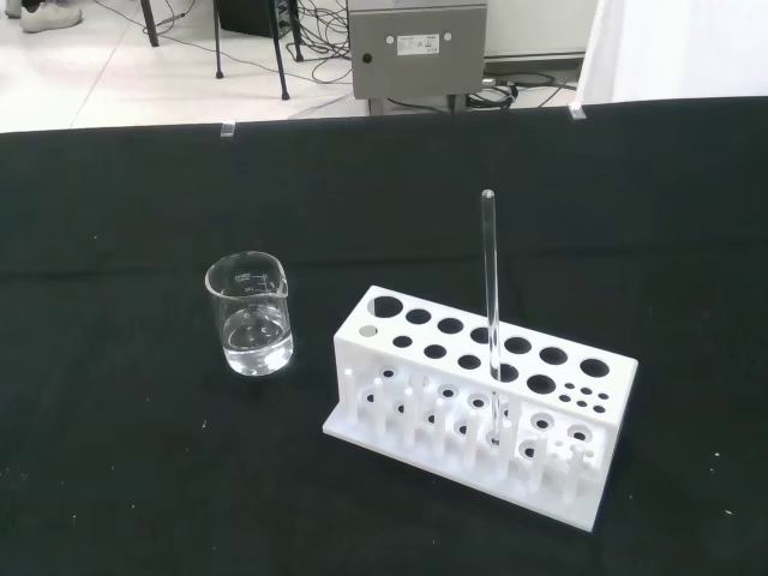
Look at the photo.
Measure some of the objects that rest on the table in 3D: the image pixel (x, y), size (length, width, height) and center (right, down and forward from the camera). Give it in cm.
- white test tube rack: [417, 387]; [22.5, 10.4, 9.2]; [7.3, 8.9, 59.5] cm

